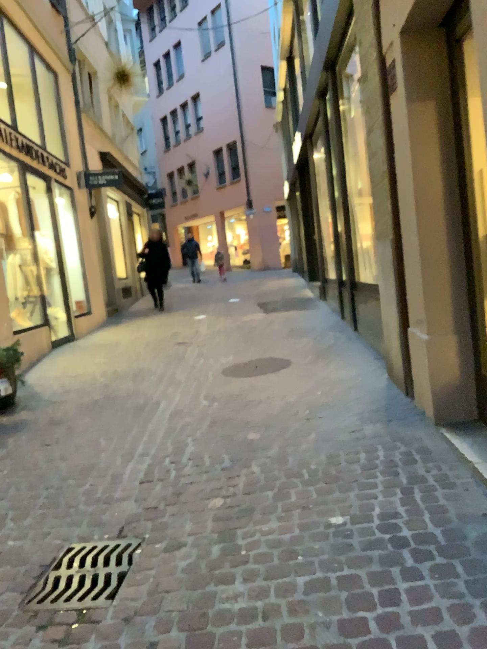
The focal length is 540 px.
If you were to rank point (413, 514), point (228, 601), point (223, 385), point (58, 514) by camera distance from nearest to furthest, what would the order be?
point (228, 601)
point (413, 514)
point (58, 514)
point (223, 385)

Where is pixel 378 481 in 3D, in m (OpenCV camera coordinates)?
(0.66, 0.80, 2.66)

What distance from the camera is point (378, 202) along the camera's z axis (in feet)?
13.5

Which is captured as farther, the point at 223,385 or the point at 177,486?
the point at 223,385

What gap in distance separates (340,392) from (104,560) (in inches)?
90.0

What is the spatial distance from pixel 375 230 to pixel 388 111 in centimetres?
91

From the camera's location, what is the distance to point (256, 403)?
4.20 metres

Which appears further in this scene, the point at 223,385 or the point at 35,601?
the point at 223,385

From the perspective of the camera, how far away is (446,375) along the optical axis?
10.6 ft

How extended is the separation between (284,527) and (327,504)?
0.85 ft

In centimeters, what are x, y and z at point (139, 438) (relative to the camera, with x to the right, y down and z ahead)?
(-71, 84, 377)

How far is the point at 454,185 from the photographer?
310 cm

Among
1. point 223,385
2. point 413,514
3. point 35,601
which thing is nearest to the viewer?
point 35,601

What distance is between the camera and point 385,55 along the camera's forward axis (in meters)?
3.43

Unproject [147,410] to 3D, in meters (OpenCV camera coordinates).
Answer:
(-0.77, 0.75, 4.39)

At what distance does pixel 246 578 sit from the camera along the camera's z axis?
6.76 ft

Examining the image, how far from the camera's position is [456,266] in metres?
3.13

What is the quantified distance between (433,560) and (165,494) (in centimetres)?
144

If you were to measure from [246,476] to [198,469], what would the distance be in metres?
0.34

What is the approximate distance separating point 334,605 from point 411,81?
2733mm

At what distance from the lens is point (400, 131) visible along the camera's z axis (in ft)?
10.7

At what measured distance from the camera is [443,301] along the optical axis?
3191 mm
